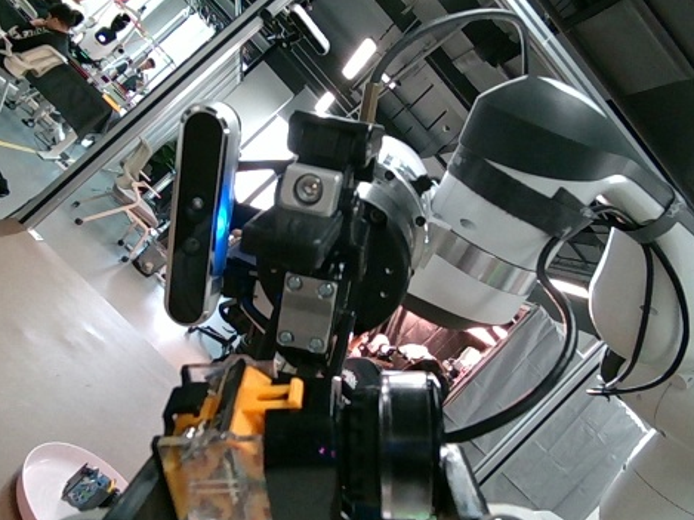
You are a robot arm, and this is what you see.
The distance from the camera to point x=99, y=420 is 0.84 m.
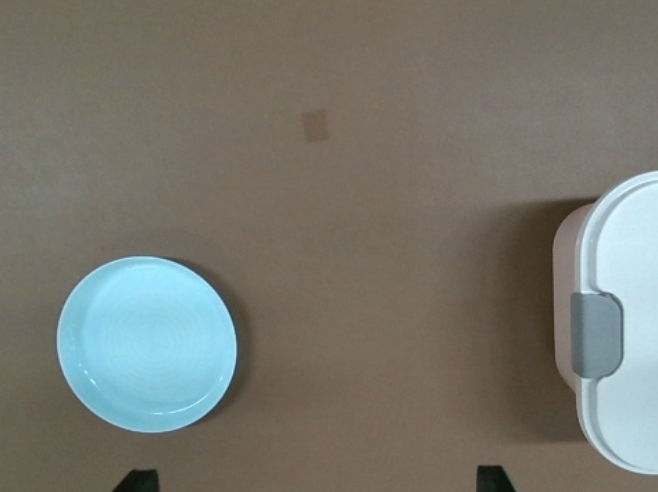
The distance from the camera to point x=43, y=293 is 0.58 m.
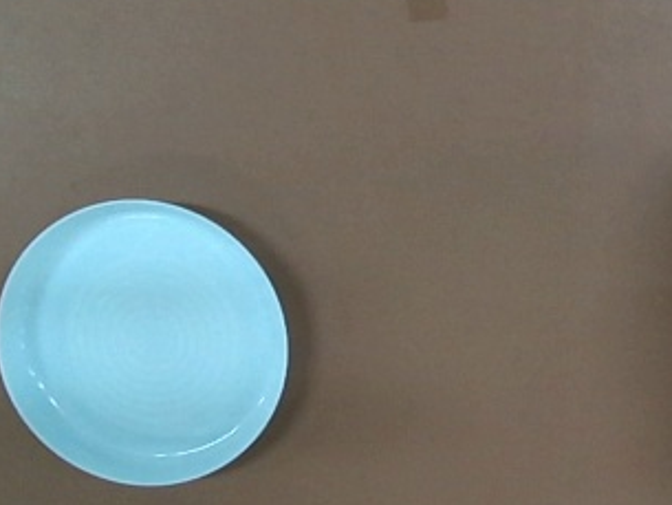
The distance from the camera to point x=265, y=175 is 0.55 m.
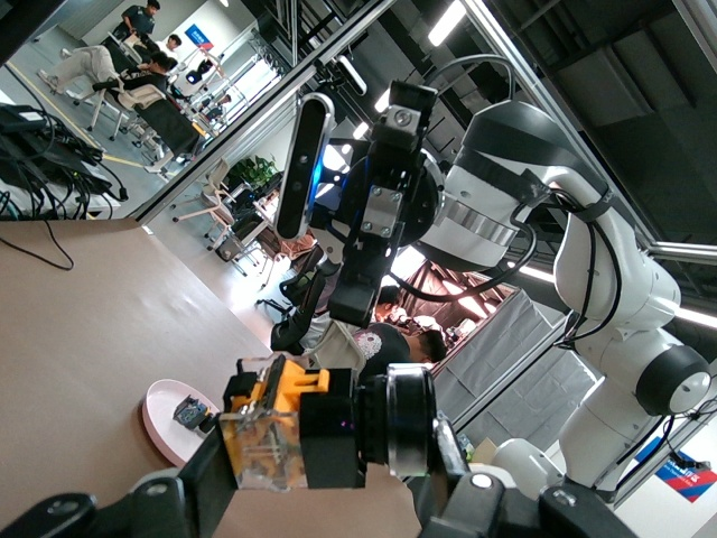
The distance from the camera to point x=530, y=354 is 1.52 m.
